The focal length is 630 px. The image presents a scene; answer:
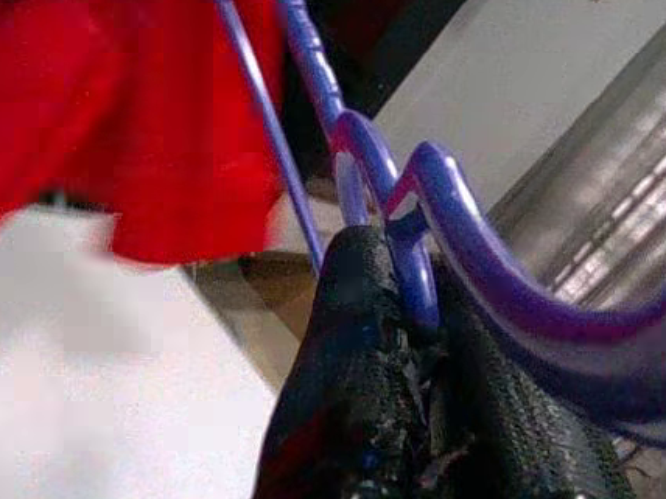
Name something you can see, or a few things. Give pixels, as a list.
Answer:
- purple wire hanger [305,38]

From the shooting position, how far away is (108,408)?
0.47 meters

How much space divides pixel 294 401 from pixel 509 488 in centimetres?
2.2

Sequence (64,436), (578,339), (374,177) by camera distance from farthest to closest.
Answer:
(64,436), (374,177), (578,339)

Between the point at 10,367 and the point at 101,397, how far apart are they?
67 millimetres

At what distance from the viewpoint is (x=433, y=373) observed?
0.230 feet

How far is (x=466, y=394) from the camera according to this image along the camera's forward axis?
0.220 ft

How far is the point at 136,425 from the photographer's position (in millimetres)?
476

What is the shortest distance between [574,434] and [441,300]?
2.0cm

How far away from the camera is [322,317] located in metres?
0.07

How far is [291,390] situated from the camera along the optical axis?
0.218ft

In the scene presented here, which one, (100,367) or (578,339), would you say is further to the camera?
(100,367)

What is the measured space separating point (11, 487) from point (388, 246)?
1.225ft

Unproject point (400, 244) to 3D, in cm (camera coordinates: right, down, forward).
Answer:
(0.8, -0.1, 7.8)

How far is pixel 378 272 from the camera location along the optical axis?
7.7 centimetres

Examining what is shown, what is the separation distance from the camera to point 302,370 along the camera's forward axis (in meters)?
0.07

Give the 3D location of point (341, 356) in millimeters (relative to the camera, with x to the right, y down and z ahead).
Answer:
(1, 11, 65)

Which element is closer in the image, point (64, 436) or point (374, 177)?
point (374, 177)
